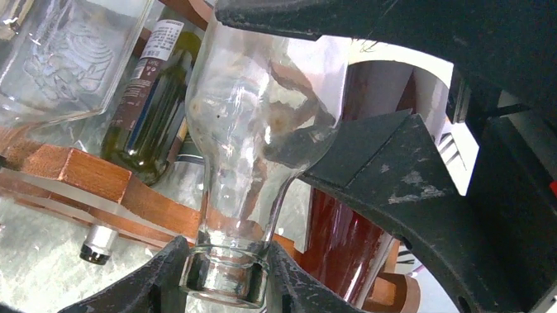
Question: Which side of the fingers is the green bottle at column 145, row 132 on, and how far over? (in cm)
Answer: left: 9.3

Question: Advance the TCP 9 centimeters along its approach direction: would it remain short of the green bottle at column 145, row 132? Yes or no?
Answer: yes

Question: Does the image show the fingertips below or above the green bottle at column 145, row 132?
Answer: below

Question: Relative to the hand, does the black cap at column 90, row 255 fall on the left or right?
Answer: left

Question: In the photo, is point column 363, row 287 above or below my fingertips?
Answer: below

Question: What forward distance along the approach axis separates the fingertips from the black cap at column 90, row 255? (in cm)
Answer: 9.5

